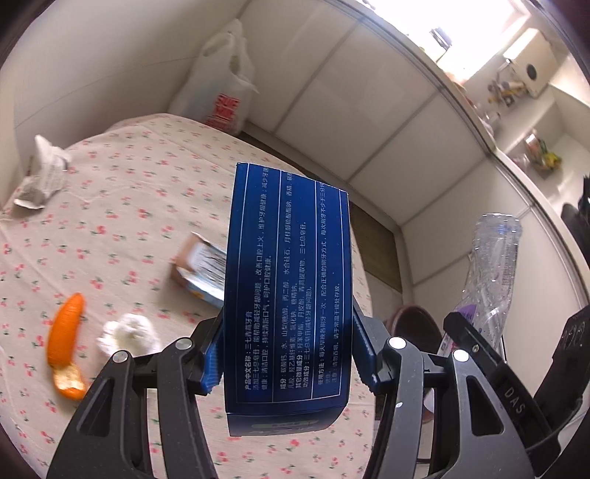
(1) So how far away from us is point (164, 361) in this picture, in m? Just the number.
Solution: 0.066
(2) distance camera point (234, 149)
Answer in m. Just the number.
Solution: 0.419
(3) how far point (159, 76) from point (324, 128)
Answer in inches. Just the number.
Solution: 26.3
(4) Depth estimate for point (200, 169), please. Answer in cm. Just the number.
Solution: 34.3
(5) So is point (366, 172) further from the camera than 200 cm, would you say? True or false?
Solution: False
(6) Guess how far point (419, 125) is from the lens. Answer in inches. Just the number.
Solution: 28.7
